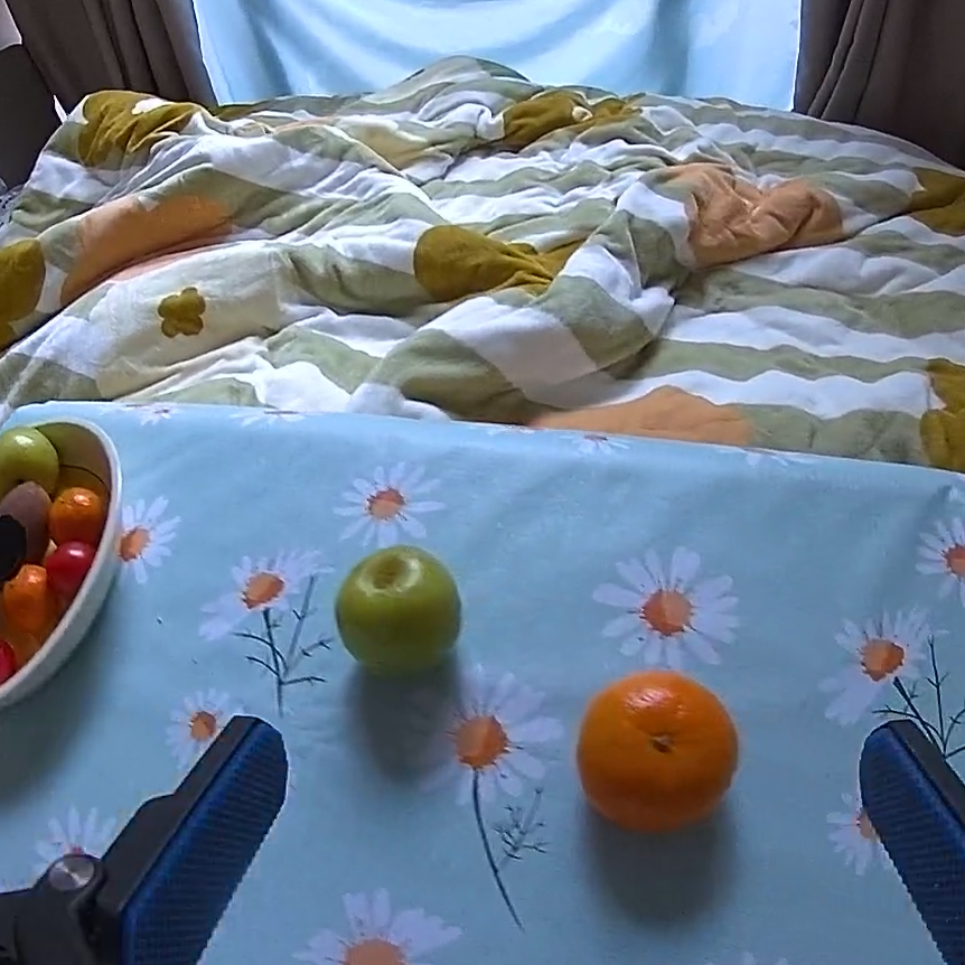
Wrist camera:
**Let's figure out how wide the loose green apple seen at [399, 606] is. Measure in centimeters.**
About 5.0 cm, judging by the image.

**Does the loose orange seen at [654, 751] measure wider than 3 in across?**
no

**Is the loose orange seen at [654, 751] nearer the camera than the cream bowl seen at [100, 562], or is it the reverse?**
Should be the loose orange.

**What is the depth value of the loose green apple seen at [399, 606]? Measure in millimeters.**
I'd say 251 mm.

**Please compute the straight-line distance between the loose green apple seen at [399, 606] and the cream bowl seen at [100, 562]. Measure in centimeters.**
Best guess: 16.9 cm.

